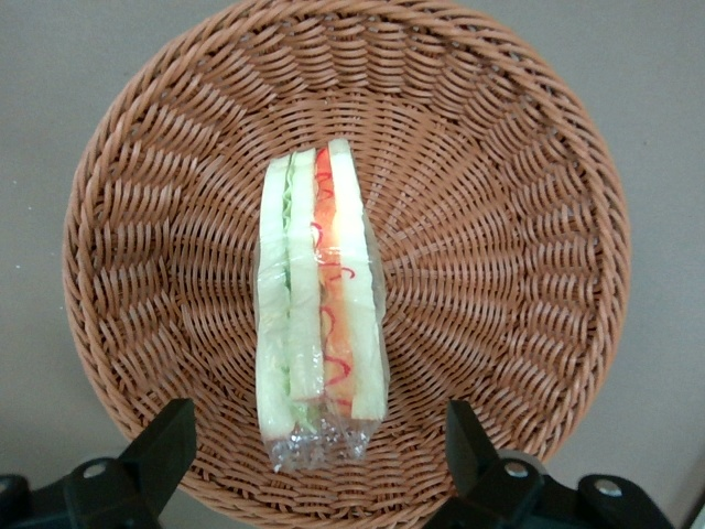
[request] Is the sandwich at x=317, y=313 or the reddish-brown wicker basket at x=507, y=230 the nearer one?
[reply] The sandwich
[request] Range to the spot at x=293, y=168?
[reply] 22.1 cm
[request] Which one is closer up, the spot at x=666, y=21 or the spot at x=117, y=137?
[reply] The spot at x=117, y=137
[request] What distance separates the spot at x=636, y=224 from the camera?
[reply] 27.3 cm
[request] The reddish-brown wicker basket at x=507, y=230 is how far from the sandwich at x=317, y=313?
[reply] 14.3 cm
